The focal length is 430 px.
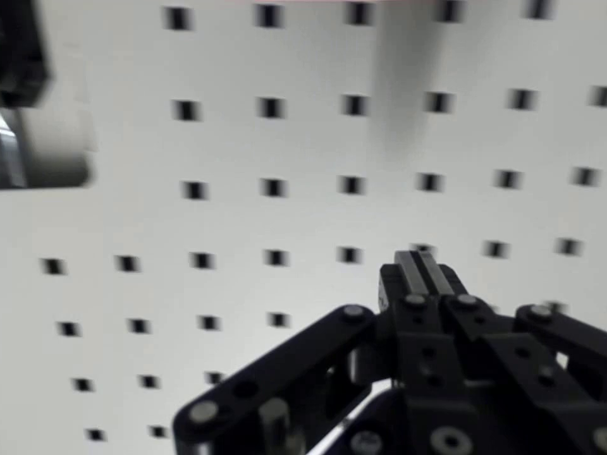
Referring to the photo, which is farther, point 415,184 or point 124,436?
point 124,436

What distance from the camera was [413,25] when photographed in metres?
0.192

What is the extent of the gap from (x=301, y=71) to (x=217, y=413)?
161 mm

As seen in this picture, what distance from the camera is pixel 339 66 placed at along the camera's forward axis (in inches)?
7.89

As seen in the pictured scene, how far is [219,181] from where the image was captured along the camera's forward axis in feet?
0.740

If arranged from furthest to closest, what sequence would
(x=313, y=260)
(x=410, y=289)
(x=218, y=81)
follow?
(x=313, y=260), (x=218, y=81), (x=410, y=289)

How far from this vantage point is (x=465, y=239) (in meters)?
0.227

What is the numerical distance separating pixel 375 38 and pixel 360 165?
0.059m

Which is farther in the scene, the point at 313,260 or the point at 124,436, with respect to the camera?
the point at 124,436

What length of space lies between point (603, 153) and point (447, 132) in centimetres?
7.9

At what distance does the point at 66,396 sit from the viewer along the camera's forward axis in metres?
0.286

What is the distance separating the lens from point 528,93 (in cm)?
19.9

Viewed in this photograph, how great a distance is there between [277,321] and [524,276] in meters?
0.142

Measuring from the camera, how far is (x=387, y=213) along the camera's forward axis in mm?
225

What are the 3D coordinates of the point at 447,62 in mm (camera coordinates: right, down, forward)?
(67, -76, 196)

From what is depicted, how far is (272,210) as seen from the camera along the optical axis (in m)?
0.229

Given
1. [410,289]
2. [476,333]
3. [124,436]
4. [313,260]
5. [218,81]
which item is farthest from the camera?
[124,436]

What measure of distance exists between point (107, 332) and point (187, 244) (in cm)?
8.0

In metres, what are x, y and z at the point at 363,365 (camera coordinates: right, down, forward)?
(0.016, 0.037, 0.116)

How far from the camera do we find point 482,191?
0.712 ft

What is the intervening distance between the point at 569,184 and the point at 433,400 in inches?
7.14

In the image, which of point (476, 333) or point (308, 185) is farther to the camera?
point (308, 185)

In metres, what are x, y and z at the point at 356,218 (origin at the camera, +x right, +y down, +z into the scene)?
(0.028, -0.005, 0.227)
